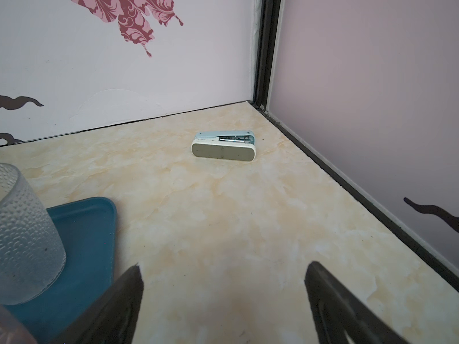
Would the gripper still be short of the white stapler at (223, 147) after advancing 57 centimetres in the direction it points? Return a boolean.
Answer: False
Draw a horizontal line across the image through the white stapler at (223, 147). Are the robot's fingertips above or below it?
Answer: Below
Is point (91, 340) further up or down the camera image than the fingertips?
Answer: Down
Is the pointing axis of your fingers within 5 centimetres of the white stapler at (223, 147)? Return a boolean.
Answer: True
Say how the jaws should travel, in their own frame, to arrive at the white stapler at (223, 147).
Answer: 0.6 centimetres to the left / 2.8 centimetres down / 23.2 centimetres forward
